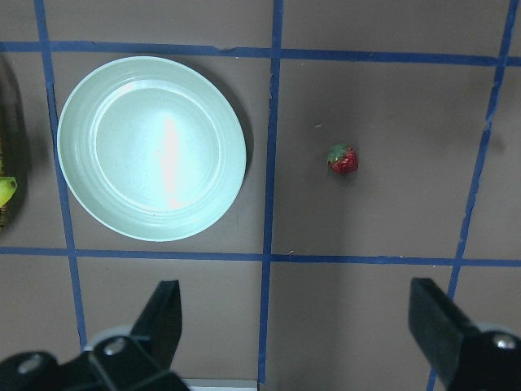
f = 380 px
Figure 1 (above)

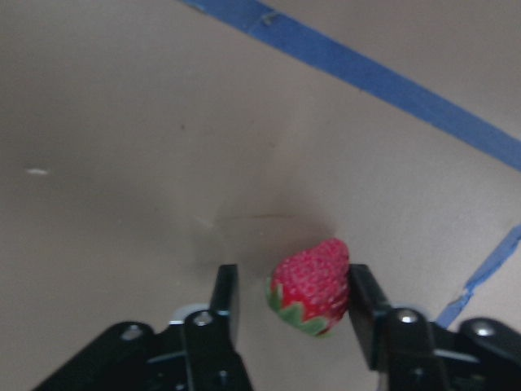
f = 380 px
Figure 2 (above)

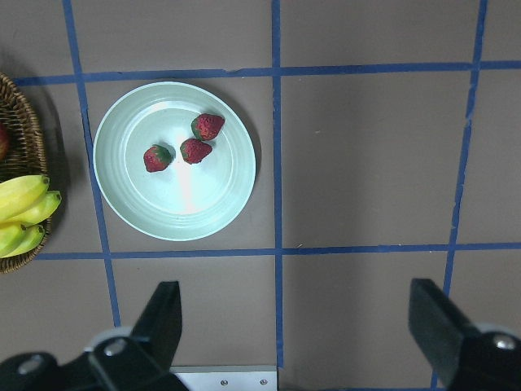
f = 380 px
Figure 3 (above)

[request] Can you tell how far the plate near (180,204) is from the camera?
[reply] 50.2 cm
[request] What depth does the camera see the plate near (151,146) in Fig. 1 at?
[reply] 42.1 cm
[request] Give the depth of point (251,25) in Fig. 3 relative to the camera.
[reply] 44.3 cm
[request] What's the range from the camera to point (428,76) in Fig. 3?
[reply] 46.0 cm
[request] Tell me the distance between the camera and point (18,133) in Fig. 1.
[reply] 42.0 cm
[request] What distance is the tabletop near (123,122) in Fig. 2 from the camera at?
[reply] 12.6 cm
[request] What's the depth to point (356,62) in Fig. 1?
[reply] 40.1 cm
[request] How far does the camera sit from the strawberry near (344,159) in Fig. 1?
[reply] 40.8 cm
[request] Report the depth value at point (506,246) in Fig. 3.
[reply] 52.5 cm
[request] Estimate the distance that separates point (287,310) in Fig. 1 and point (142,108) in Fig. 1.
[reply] 30.4 cm
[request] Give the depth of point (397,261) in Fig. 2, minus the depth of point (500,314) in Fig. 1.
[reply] -33.4 cm
